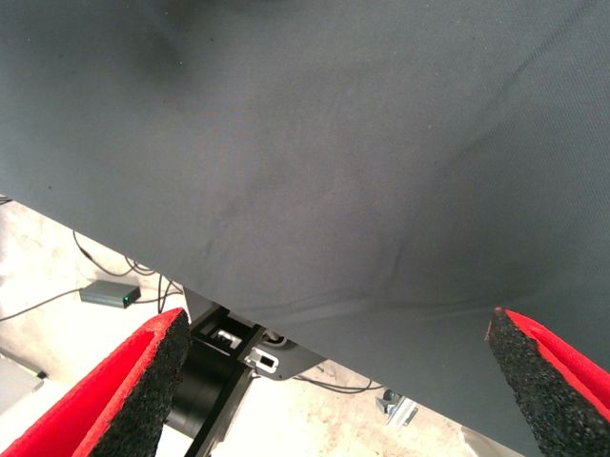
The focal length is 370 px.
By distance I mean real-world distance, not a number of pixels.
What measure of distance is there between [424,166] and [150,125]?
0.172 m

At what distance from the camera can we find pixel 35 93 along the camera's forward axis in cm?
24.8

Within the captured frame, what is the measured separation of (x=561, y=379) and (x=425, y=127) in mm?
150

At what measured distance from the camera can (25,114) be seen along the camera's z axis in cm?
25.6

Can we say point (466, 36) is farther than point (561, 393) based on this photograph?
Yes

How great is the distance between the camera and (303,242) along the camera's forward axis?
23.7cm

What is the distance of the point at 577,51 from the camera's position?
16.7 cm

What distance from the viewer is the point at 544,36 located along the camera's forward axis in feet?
0.552

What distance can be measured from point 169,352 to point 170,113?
0.184 m

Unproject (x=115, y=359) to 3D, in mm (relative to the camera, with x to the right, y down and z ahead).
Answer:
(-40, 26, 76)

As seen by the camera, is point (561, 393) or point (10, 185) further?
point (10, 185)

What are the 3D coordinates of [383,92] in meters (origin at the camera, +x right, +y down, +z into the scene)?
(0.040, -0.075, 0.193)

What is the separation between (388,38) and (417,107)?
0.122ft

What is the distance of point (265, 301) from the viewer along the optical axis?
26.0 centimetres

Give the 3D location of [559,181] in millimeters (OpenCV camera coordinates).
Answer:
(130, -28, 188)

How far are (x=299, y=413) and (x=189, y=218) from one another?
1.437m

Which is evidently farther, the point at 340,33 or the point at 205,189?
the point at 205,189

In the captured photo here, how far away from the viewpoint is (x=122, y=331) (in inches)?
61.60

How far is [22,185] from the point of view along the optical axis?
0.911ft

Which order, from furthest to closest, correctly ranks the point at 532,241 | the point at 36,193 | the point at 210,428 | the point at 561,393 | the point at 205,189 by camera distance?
the point at 210,428 > the point at 36,193 > the point at 205,189 > the point at 532,241 > the point at 561,393

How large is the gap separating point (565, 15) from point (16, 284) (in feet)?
6.887

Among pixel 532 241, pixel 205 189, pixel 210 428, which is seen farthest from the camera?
pixel 210 428

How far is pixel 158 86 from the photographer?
0.734 feet
